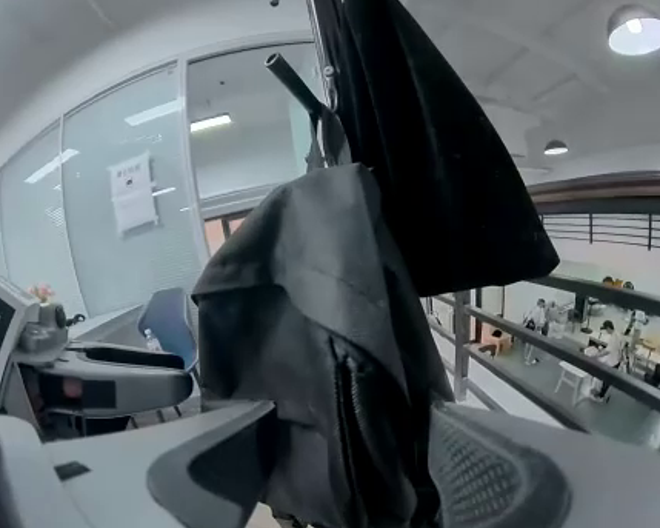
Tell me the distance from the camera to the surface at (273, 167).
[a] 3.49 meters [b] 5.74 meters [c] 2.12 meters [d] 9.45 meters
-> [a]
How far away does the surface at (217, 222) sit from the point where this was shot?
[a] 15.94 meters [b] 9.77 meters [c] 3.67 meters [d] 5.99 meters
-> [c]
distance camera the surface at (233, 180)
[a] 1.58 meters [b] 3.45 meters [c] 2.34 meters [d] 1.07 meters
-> [b]
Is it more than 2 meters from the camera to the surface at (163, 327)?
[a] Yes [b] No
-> [b]
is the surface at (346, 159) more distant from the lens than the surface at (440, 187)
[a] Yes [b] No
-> [a]
